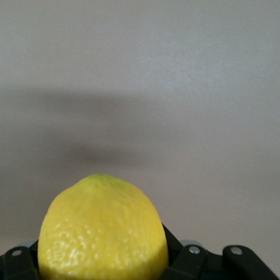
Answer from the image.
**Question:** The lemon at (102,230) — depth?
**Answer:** approx. 3.9 inches

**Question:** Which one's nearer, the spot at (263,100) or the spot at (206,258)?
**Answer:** the spot at (206,258)

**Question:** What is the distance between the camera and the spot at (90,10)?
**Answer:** approx. 12.8 inches

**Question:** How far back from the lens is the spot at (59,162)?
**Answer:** approx. 15.1 inches

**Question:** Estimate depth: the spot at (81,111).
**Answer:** approx. 14.3 inches

